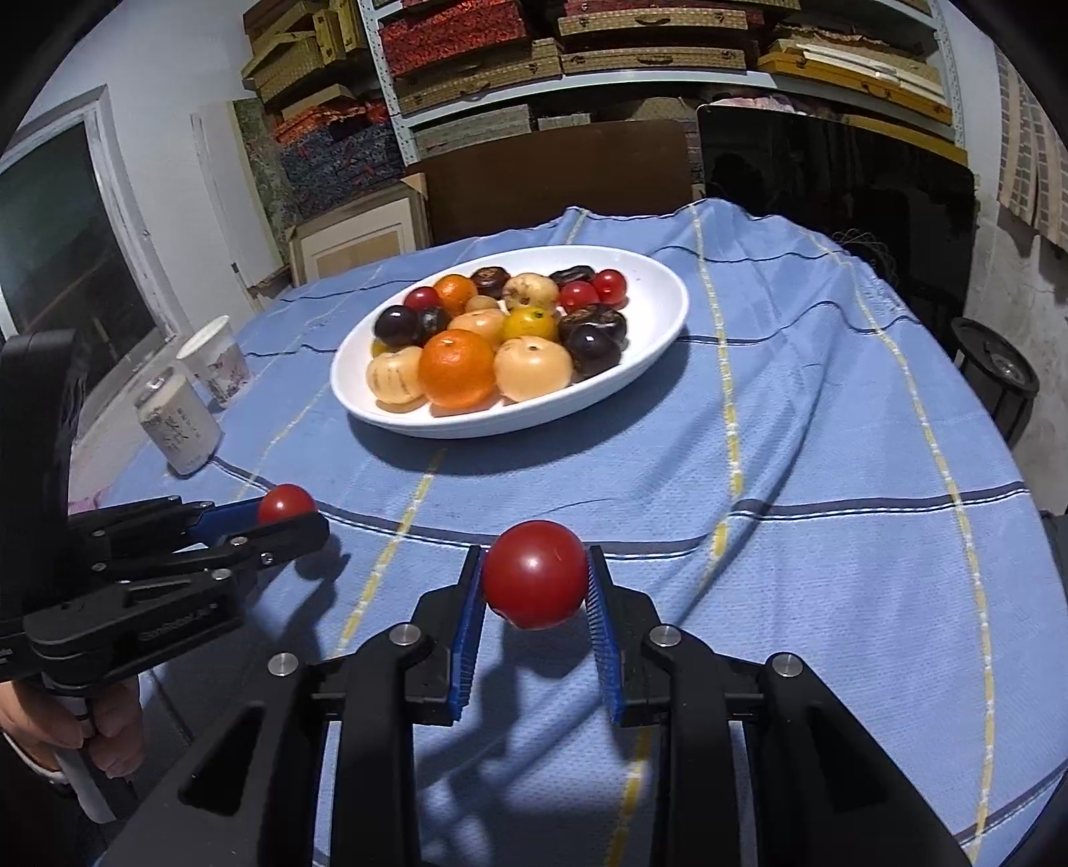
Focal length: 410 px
Prompt: I'm about to grab the red tomato seen at x=535, y=573. How wide is it?
[a] 0.017 meters
[b] 0.049 meters
[c] 0.029 meters
[d] 0.010 meters
Response: c

Prompt: Find the distance between the white can seen at x=194, y=443 and the white plate seen at x=658, y=302.
[a] 0.607 meters
[b] 0.408 meters
Response: b

Prompt: Could you work out the distance between the paper cup seen at x=213, y=356 and the red tomato seen at x=535, y=573?
[a] 0.414 meters
[b] 0.293 meters
Response: a

Prompt: Tell me: the white plate or the red tomato seen at x=535, y=573, which is nearer the camera?
[a] the white plate
[b] the red tomato
Response: b

